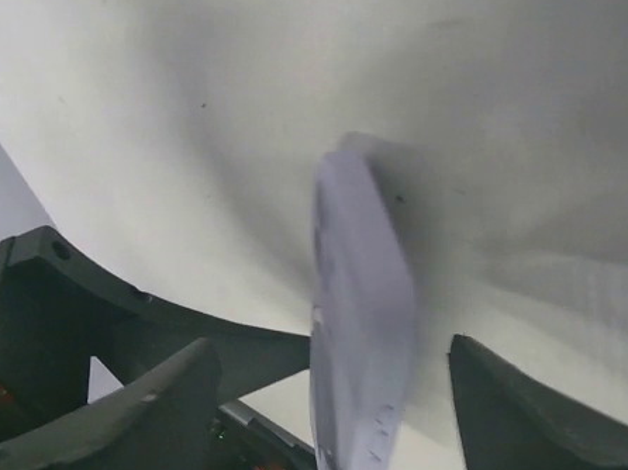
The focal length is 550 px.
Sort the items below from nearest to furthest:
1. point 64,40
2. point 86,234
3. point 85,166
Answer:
1. point 64,40
2. point 85,166
3. point 86,234

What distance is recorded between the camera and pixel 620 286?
12.4cm

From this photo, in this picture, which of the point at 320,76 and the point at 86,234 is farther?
the point at 86,234

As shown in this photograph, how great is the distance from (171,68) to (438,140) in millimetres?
129

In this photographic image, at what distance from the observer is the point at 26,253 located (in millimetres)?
178

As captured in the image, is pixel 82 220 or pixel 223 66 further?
pixel 82 220

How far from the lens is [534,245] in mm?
138

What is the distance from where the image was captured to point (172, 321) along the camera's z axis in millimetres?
204

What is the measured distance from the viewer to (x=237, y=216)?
0.260m

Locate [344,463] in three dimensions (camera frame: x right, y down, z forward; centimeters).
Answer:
(0.9, 7.0, 16.2)

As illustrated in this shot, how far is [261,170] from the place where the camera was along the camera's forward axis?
22.0 cm

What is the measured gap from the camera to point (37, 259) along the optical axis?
6.98 inches

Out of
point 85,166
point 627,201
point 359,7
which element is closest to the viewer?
point 627,201

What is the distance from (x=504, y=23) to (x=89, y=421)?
107 millimetres

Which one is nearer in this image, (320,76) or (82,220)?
(320,76)

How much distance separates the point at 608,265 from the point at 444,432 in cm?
13.2

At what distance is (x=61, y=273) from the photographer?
0.597ft

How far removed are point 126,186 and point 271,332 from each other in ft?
0.613

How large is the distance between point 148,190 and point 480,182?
23.9 centimetres

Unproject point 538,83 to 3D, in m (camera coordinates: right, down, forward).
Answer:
(0.047, -0.031, 0.114)

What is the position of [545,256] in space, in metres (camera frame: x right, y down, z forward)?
(0.059, 0.006, 0.137)

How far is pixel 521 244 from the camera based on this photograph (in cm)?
14.1

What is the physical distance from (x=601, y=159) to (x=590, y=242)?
0.022m
